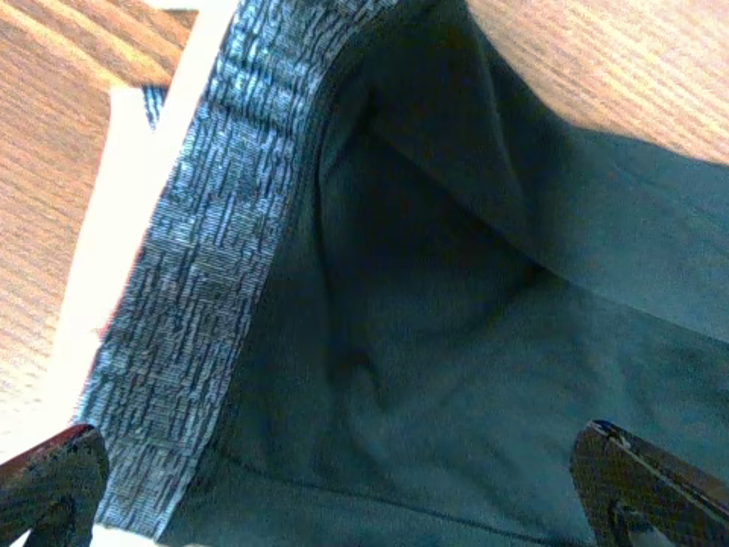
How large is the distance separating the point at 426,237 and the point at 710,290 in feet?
0.426

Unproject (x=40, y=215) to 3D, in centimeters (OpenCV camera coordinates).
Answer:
(-11.2, -2.0, 16.5)

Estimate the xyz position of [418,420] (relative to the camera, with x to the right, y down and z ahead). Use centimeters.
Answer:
(2.0, 5.5, 18.5)

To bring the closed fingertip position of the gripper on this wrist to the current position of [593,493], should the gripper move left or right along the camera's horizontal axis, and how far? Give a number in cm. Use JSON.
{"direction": "right", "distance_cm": 4.6}

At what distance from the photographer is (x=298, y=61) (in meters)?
0.186

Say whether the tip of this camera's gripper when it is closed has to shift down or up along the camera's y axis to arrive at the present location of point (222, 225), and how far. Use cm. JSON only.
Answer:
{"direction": "up", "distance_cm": 5.1}

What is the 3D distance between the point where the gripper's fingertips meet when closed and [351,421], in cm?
8.7

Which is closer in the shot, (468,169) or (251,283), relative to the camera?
(251,283)

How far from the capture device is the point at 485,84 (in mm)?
203

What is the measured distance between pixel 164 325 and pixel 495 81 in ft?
0.534

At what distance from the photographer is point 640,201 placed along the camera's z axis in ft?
0.716

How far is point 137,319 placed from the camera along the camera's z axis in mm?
165

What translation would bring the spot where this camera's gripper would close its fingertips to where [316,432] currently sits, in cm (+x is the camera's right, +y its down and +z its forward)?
(-1.2, 2.3, 8.2)

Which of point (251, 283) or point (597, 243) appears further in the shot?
point (597, 243)

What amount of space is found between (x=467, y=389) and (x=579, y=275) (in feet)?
0.222

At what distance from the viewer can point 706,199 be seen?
226mm

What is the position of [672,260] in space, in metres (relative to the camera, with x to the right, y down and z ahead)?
(0.133, -0.006, 0.218)

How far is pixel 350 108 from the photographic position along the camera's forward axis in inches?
7.68

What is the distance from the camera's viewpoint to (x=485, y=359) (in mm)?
194

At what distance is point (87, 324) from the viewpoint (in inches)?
6.47

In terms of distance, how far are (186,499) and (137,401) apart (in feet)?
0.122

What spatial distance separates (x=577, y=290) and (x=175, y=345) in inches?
6.16

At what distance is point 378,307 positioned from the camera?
0.187 m

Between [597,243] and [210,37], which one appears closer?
[210,37]

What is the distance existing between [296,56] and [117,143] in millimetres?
73
